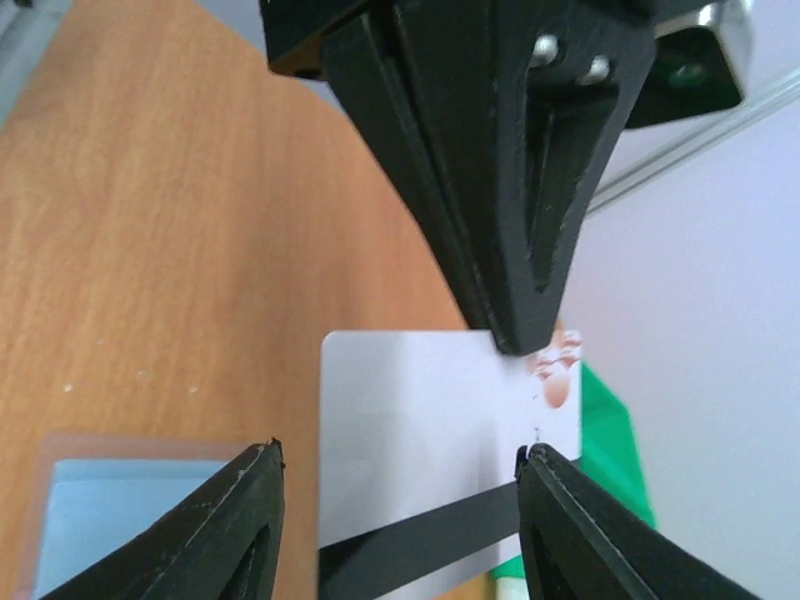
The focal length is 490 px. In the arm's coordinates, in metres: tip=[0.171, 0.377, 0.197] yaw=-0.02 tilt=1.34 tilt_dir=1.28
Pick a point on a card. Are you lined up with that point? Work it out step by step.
Card: at (425, 388)
Where the gripper would land, going straight down: (399, 470)
Gap right in the image ~ -0.005 m (as if seen from straight overhead; perspective puts the point's pixel right of the landing spot)
Gap up in the image ~ 0.012 m
Image right, in the arm's axes = (cos(yaw), sin(yaw)) = (cos(-0.02), sin(-0.02)) = (1.000, -0.020)
Image up, in the arm's axes = (-sin(yaw), cos(yaw)) = (0.020, 1.000)
Move = gap right * image right + gap up * image up = -0.005 * (1.000, -0.020) + 0.012 * (0.020, 1.000) = (-0.005, 0.012) m
New position = tip + move = (0.171, 0.377) + (-0.005, 0.012) = (0.166, 0.389) m
Distance to move = sqrt((-0.005)**2 + 0.012**2) = 0.013 m
Lined up (within 0.02 m)? 0.013 < 0.02, so yes
